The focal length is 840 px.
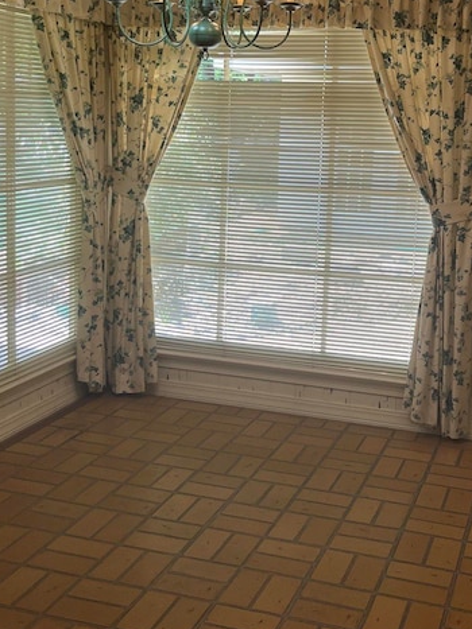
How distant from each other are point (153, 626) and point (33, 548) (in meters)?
0.68

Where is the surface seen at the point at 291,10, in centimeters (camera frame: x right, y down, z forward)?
(19, -107, 286)

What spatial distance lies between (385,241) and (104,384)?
1788 millimetres

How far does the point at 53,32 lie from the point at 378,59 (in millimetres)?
1626

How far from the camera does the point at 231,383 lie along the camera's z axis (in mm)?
4813

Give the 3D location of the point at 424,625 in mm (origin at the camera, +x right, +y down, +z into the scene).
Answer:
(610, 998, 2787)

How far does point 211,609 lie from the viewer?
9.44 ft

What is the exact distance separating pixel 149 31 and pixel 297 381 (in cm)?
206

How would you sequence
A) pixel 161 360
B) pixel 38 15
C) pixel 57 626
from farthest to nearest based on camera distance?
pixel 161 360
pixel 38 15
pixel 57 626

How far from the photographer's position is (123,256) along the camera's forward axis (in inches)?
186

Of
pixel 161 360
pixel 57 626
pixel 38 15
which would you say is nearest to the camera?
pixel 57 626

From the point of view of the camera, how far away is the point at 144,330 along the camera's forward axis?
4797 millimetres

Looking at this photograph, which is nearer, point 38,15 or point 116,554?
point 116,554

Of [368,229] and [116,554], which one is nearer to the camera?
[116,554]

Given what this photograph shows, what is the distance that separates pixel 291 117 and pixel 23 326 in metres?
1.74

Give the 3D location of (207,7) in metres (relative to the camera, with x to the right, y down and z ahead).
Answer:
(-0.10, -1.02, 2.71)

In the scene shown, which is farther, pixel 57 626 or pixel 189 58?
pixel 189 58

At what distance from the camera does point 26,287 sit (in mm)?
4331

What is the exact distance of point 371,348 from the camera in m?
4.46

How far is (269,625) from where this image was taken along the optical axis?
2.79m

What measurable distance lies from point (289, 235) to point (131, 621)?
2.27 m

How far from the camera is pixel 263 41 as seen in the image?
170 inches

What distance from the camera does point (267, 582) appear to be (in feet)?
9.97
